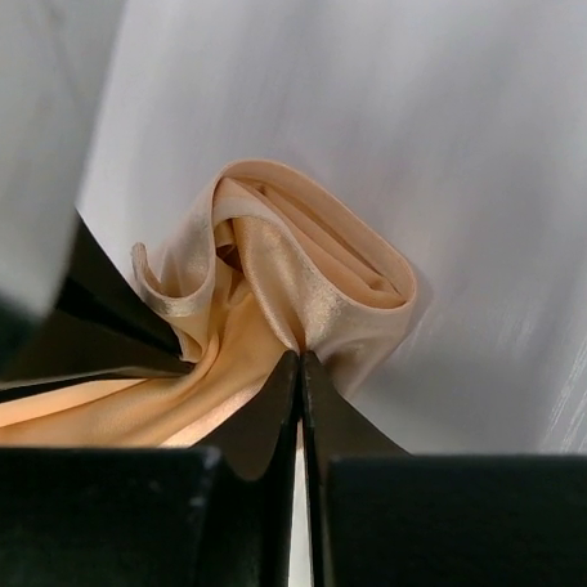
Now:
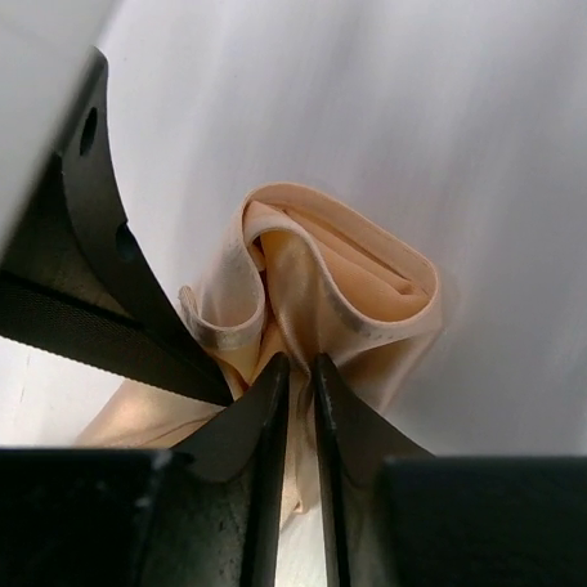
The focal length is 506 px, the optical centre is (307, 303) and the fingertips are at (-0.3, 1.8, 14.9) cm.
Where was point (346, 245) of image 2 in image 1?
[324, 232]
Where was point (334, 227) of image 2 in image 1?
[312, 211]
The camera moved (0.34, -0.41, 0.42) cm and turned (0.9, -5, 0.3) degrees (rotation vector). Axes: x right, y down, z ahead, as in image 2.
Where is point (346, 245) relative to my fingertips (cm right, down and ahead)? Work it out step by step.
In image 1: (324, 232)
Lens distortion: too large to triangulate
Depth ≈ 14.3 cm
Right of the camera = (x - centre x) · depth / focal length = (346 - 307) · 14.3 / 506 = 1.1 cm
Down from the camera = (y - centre y) · depth / focal length = (245 - 303) · 14.3 / 506 = -1.6 cm
Offset = (right, down, depth) - fingertips = (1.1, -1.6, 14.3) - (-0.3, 1.8, 14.9) = (1.4, -3.4, -0.6) cm
If I closed now, would that point be between the fingertips? no
